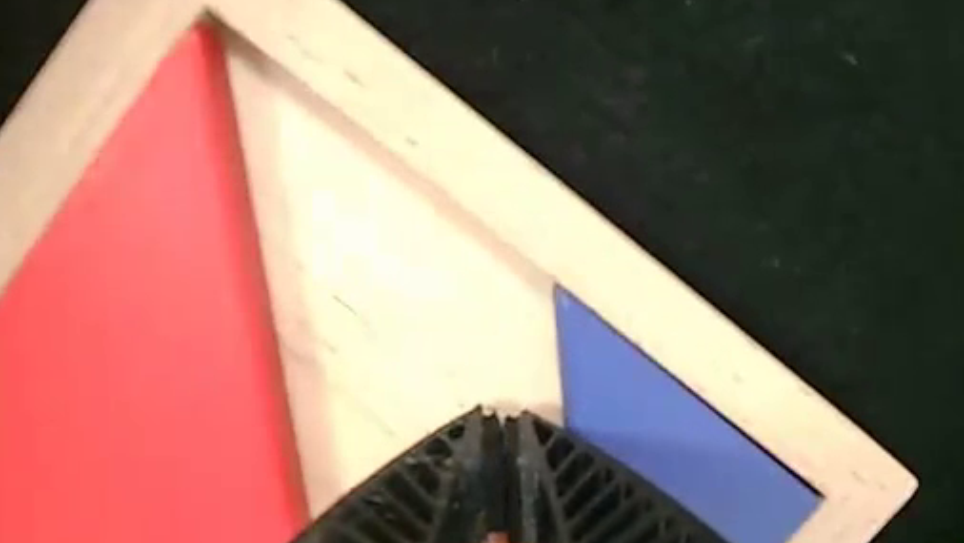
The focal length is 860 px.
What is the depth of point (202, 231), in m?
0.109
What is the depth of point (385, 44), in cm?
10.8
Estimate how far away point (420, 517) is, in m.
0.104
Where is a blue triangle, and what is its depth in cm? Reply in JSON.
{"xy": [622, 401], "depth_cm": 12.1}
